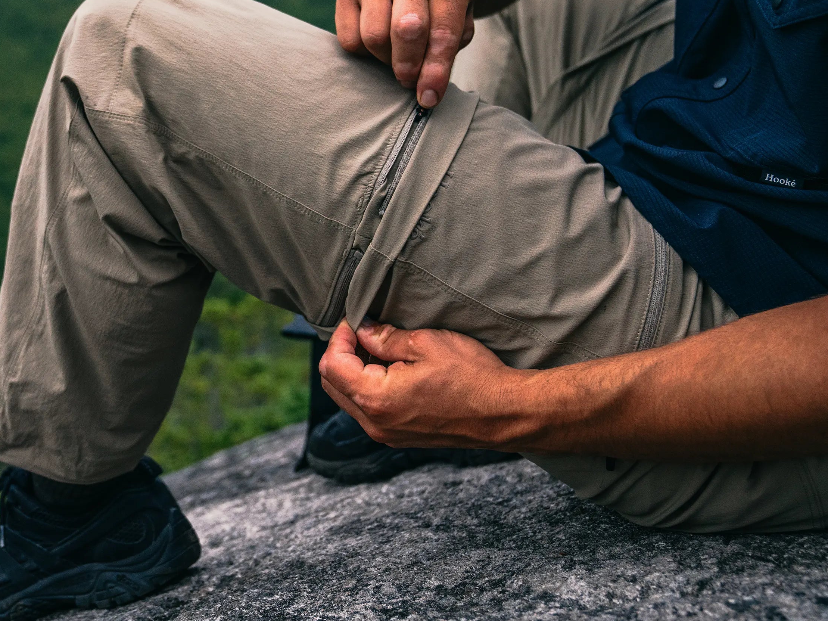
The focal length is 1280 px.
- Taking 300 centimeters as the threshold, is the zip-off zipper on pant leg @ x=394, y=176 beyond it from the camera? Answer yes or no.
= no
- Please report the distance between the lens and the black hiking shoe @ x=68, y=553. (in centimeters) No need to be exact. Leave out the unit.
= 140
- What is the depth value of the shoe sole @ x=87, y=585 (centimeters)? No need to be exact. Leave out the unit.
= 141
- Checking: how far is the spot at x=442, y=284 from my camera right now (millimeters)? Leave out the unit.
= 1194
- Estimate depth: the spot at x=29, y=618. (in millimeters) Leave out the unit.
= 1432
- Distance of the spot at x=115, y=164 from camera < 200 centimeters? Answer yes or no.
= yes
